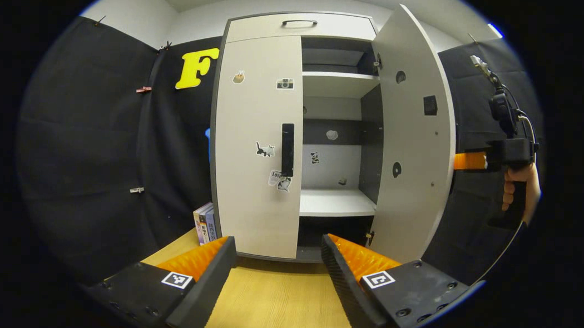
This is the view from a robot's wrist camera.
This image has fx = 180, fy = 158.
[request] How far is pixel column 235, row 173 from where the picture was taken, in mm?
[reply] approximately 495 millimeters
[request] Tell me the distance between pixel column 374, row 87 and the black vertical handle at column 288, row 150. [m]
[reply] approximately 0.406 meters
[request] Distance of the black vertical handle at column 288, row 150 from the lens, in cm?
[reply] approximately 43.5 centimeters
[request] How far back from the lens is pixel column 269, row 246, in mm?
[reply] approximately 522 millimeters
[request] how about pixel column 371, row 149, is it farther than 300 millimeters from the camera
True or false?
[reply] true
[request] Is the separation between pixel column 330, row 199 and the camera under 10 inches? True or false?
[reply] false
